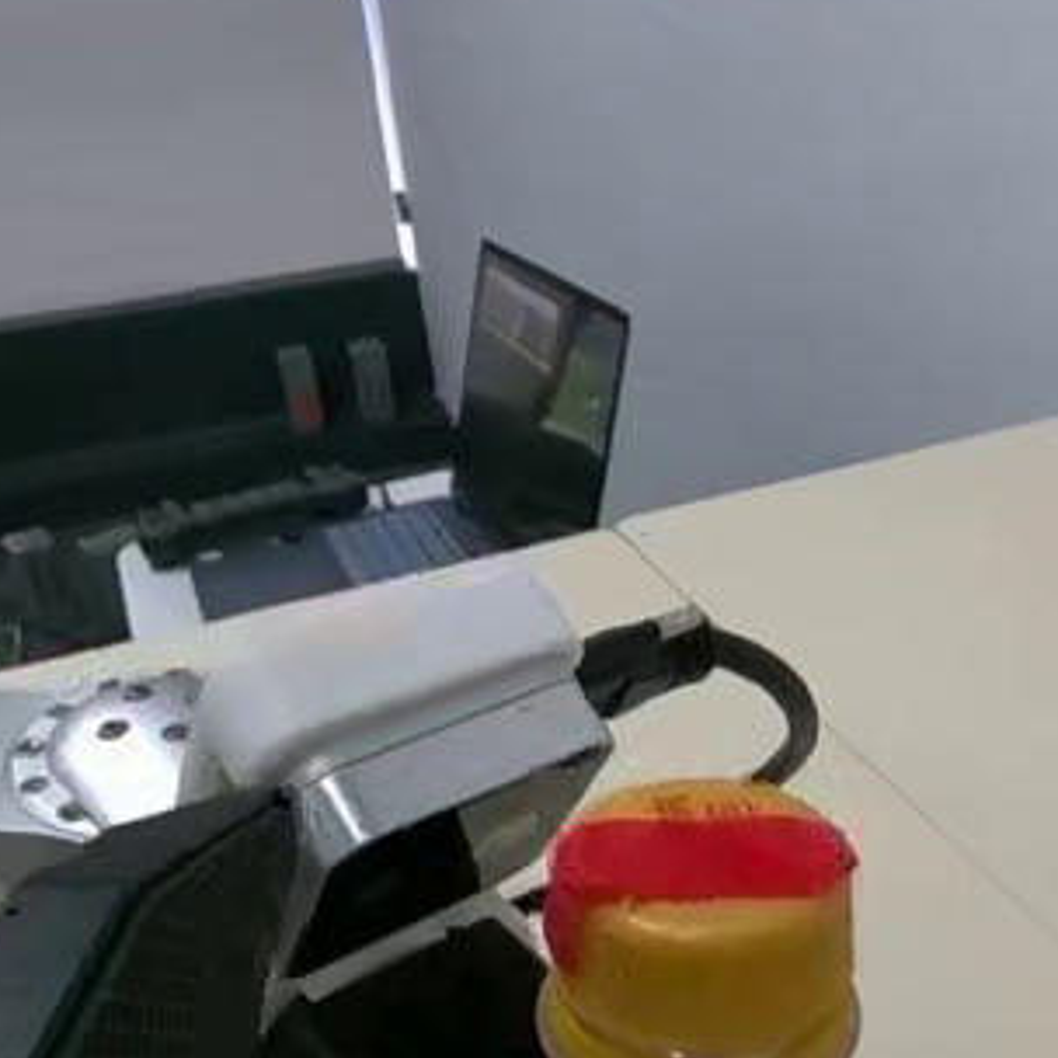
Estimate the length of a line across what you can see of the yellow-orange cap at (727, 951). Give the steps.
Real size ≈ 2.6 cm
Opposite edges: (551, 951), (850, 951)
Size in the image = 850 - 551 = 299 px
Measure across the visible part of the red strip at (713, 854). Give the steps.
Real size ≈ 2.6 cm
Opposite edges: (547, 906), (822, 821)
Size in the image = sqrt((822 - 547)^2 + (906 - 821)^2) = 288 px
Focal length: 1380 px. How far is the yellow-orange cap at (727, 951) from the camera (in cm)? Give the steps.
Distance = focal length * real size / size in the image = 1380 * 2.6 / 299 = 12.0 cm
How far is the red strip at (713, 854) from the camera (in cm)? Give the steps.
Distance = focal length * real size / size in the image = 1380 * 2.6 / 288 = 12.5 cm
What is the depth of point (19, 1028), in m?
0.065
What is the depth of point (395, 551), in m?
0.941
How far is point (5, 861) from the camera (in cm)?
22.4
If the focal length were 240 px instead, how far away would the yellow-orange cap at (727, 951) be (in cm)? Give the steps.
Distance = focal length * real size / size in the image = 240 * 2.6 / 299 = 2.1 cm
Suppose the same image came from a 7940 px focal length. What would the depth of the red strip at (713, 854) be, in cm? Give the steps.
Distance = focal length * real size / size in the image = 7940 * 2.6 / 288 = 71.7 cm
